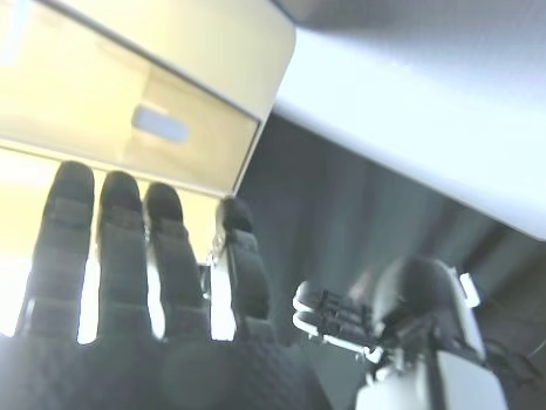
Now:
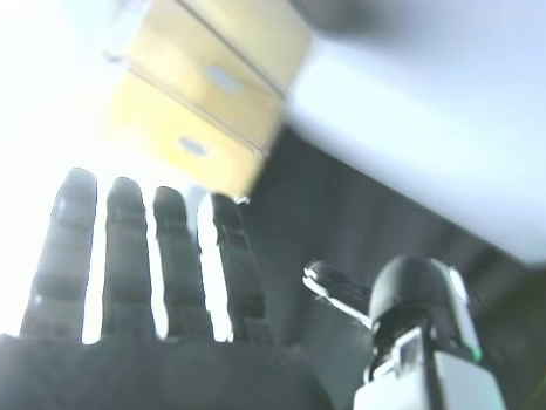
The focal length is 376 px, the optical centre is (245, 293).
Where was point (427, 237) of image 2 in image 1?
[424, 219]
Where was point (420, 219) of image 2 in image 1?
[415, 200]
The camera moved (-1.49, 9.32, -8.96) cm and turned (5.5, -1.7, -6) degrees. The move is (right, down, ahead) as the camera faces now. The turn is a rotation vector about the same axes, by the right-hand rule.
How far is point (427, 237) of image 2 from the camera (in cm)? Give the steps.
In image 1: (424, 219)
Lens distortion: small
Without the rotation = (424, 219) rotated by (-5.5, 1.7, 6) degrees = (441, 275)
Disparity in y = 275 − 237 = 38 px
Pixels from centre = 275 − 293 = -18 px
Depth = (focal length × move down − pixels from centre × move ahead) ÷ disparity = (376 × 9.32 − (-18) × (-8.96)) ÷ 38 = (3504.32 − 161.28) ÷ 38 = 3343.04 ÷ 38 = 88.0 cm
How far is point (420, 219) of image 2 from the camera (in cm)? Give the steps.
In image 1: (415, 200)
Lens distortion: small
Without the rotation = (415, 200) rotated by (-5.5, 1.7, 6) degrees = (433, 255)
Disparity in y = 255 − 219 = 36 px
Pixels from centre = 255 − 293 = -38 px
Depth = (focal length × move down − pixels from centre × move ahead) ÷ disparity = (376 × 9.32 − (-38) × (-8.96)) ÷ 36 = (3504.32 − 340.48) ÷ 36 = 3163.84 ÷ 36 = 87.9 cm
